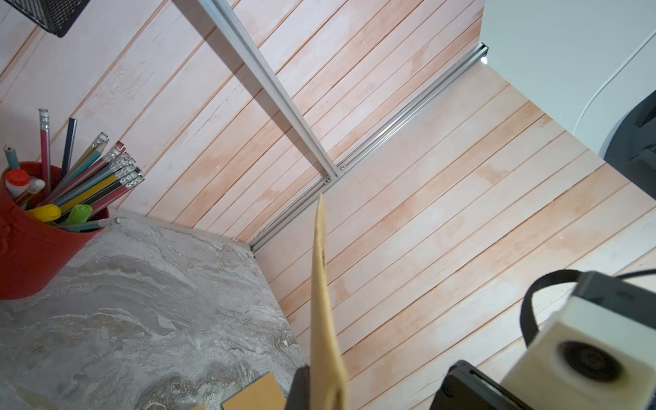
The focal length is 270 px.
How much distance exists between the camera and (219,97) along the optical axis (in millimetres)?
509

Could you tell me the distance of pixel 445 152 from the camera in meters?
0.861

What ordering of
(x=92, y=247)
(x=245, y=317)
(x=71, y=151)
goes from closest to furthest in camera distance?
(x=71, y=151), (x=92, y=247), (x=245, y=317)

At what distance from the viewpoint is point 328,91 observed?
2.198 feet

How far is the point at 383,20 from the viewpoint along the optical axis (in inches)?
24.60

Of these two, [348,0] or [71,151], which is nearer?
[71,151]

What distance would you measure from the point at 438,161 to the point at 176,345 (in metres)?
0.813

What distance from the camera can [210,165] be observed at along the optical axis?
0.602 m

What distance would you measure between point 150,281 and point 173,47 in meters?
0.359

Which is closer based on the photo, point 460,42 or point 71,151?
point 71,151

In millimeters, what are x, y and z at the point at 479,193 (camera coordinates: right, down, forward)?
(435, -29, 809)

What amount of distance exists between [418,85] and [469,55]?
0.575ft

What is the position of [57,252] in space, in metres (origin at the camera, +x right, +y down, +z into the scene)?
(-0.288, 0.047, 0.265)

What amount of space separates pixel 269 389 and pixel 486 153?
81.9 cm

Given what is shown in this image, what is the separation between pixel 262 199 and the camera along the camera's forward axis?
31.96 inches

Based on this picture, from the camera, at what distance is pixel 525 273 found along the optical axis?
0.729m

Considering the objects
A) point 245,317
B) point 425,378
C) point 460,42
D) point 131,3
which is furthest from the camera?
point 460,42

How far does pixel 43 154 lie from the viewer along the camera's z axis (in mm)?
277

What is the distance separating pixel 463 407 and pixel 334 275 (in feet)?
2.317

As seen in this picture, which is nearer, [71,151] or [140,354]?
[71,151]

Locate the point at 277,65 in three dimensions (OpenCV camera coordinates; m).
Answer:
(-0.101, -0.252, 0.536)

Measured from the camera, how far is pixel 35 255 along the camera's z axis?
0.830 feet

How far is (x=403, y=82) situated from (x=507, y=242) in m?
0.514
